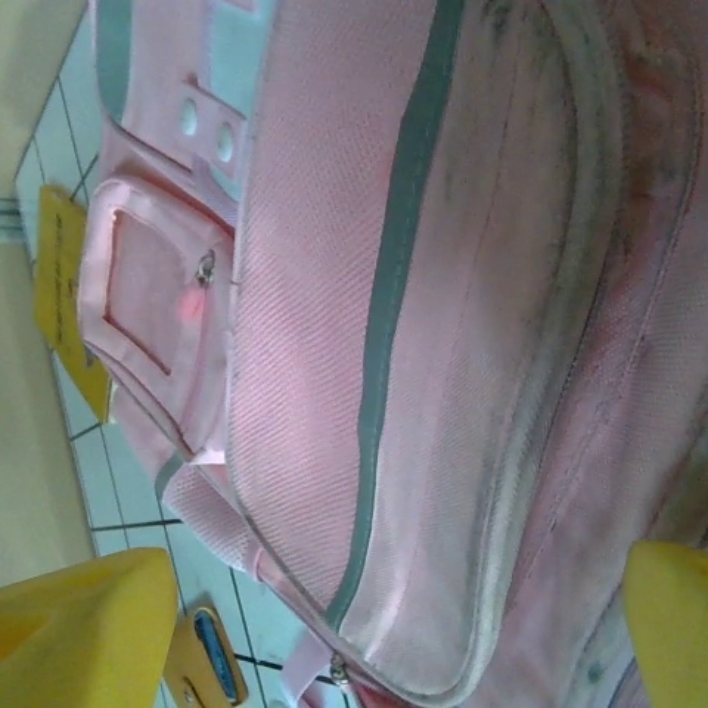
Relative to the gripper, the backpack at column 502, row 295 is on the right.
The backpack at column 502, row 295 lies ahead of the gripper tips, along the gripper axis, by 37 mm.
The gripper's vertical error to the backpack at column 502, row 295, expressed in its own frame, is 34 mm up.
